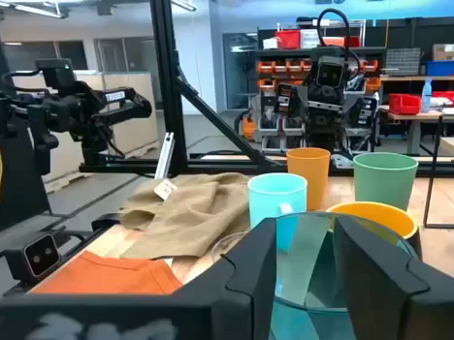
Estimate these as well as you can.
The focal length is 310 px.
Input: If you pull the green cup near (383, 185) toward the centre of the photo, on which side of it are you, right or left?
Output: left
Input: Would a gripper entering from the right border of the photo reach the orange cup near (308, 159) sooner than one entering from the left border?
Output: yes
Input: After rotating the frame by 180°, which direction from the green cup near (383, 185), right or left, would you look to find the light blue mug near (275, 198)?
Output: right
Input: Relative to the orange cup near (308, 159), is steering to the right a move toward or away from it?
Output: toward
